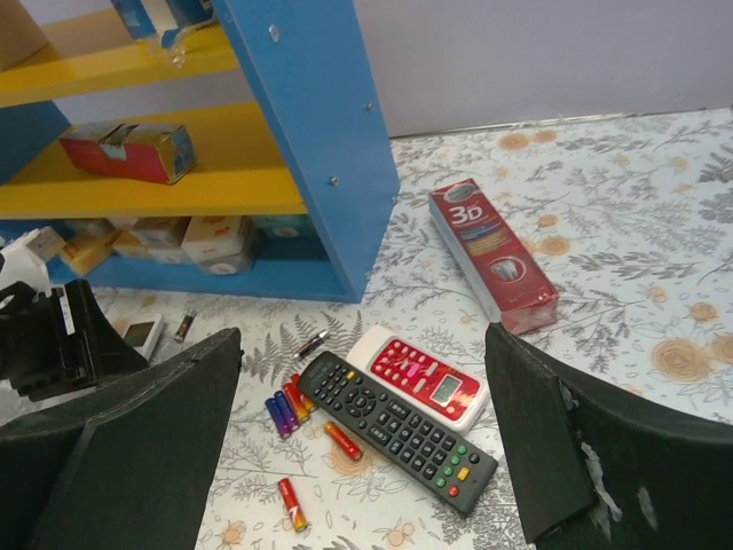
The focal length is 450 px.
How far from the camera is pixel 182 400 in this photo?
103mm

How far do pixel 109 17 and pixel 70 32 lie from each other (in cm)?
4.5

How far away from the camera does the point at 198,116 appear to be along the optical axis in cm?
57.1

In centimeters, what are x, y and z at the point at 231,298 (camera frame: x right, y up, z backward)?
(-16.5, -2.3, -54.9)

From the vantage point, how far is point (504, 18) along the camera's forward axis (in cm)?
55.1

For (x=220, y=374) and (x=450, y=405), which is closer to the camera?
(x=220, y=374)

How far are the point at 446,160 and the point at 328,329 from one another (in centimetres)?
29.7

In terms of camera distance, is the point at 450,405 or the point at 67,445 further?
the point at 450,405

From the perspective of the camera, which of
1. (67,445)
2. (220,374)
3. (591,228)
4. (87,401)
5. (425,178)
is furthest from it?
(425,178)

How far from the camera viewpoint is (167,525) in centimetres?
9.6

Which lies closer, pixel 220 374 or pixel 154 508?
pixel 154 508

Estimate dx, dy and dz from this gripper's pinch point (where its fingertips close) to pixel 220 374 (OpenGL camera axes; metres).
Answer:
(-0.041, -0.008, 0.020)

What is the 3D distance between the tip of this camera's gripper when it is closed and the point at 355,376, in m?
0.265

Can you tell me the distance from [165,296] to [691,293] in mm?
583

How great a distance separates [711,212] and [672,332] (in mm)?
159

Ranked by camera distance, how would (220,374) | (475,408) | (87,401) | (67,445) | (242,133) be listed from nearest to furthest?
(67,445) → (87,401) → (220,374) → (475,408) → (242,133)

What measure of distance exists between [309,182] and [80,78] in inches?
7.71

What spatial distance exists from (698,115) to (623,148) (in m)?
0.103

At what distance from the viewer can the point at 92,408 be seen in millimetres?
81

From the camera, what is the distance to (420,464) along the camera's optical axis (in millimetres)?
345

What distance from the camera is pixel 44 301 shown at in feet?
1.333

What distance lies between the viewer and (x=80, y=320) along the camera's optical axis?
0.420 metres

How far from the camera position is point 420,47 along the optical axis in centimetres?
60.2

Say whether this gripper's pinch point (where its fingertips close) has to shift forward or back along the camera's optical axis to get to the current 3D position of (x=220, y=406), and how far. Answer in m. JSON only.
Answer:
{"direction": "back", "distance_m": 0.021}

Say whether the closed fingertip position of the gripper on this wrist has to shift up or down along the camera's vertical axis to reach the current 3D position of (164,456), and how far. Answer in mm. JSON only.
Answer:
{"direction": "down", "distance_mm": 18}

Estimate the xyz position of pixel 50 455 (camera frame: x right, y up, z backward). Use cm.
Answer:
(-4.3, -2.4, -6.1)

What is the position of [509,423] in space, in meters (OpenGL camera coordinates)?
(0.040, -0.040, -0.125)
